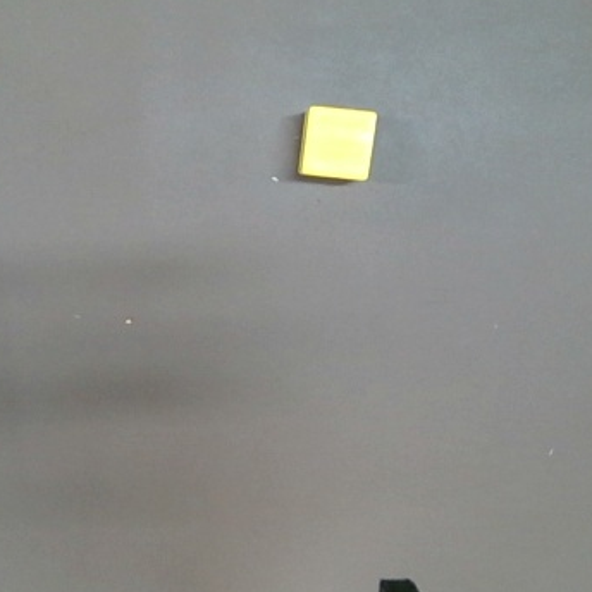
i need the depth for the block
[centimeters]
About 49.9 cm from the camera.
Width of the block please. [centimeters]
Just about 5.1 cm.
